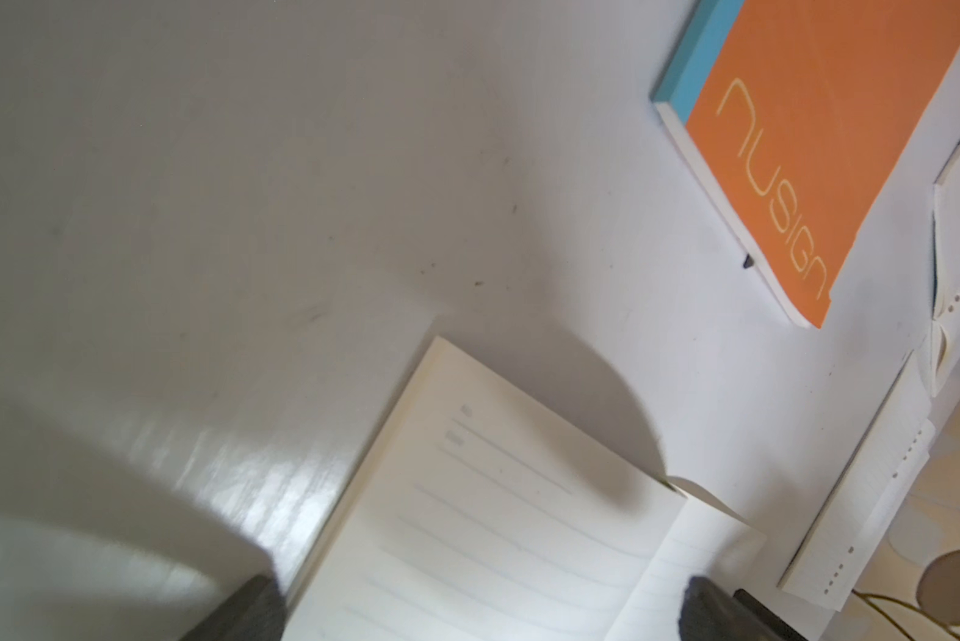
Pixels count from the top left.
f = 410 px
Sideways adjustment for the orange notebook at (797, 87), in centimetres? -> right: 10.5 cm
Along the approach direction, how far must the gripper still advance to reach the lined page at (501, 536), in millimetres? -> around 29 mm
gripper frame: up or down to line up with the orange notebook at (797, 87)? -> up
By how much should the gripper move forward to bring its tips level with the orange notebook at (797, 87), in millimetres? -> around 98 mm
